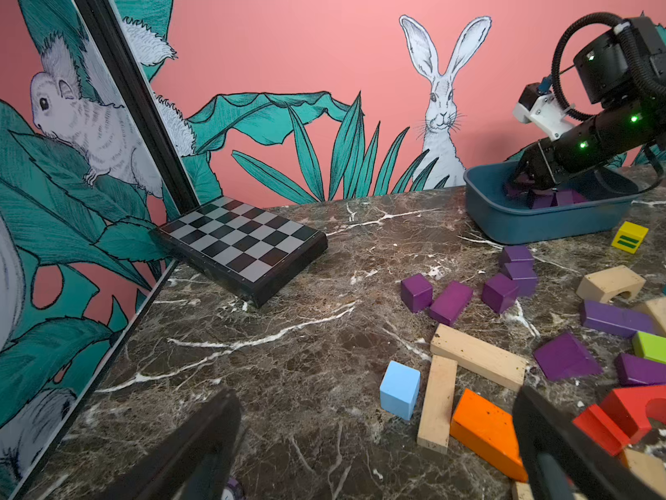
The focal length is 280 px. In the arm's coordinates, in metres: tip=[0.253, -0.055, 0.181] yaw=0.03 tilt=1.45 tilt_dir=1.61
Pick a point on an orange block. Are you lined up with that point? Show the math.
Orange block: pixel (484, 428)
Where the gripper would land, going straight down: below the image
Gap right in the image ≈ 0.078 m
Gap up in the image ≈ 0.053 m
Image right, in the arm's axes = (cos(yaw), sin(yaw)) = (cos(0.03), sin(0.03)) = (1.000, 0.030)
Image up, in the arm's axes = (-sin(yaw), cos(yaw)) = (-0.030, 1.000)
Move = gap right * image right + gap up * image up = 0.078 * (1.000, 0.030) + 0.053 * (-0.030, 1.000) = (0.076, 0.055) m
Target = tip + move = (0.253, -0.055) + (0.076, 0.055) = (0.329, 0.000) m
Distance to move = sqrt(0.076^2 + 0.055^2) = 0.094 m
Lined up (within 0.02 m)? 0.094 >= 0.02, so no
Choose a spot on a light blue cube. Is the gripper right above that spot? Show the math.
Light blue cube: pixel (399, 390)
Where the gripper would land, going straight down: below the image
Gap right in the image ≈ 0.014 m
Gap up in the image ≈ 0.083 m
Image right, in the arm's axes = (cos(yaw), sin(yaw)) = (cos(0.03), sin(0.03)) = (1.000, 0.030)
Image up, in the arm's axes = (-sin(yaw), cos(yaw)) = (-0.030, 1.000)
Move = gap right * image right + gap up * image up = 0.014 * (1.000, 0.030) + 0.083 * (-0.030, 1.000) = (0.012, 0.083) m
Target = tip + move = (0.253, -0.055) + (0.012, 0.083) = (0.265, 0.028) m
Distance to move = sqrt(0.012^2 + 0.083^2) = 0.084 m
Lined up (within 0.02 m)? 0.084 >= 0.02, so no
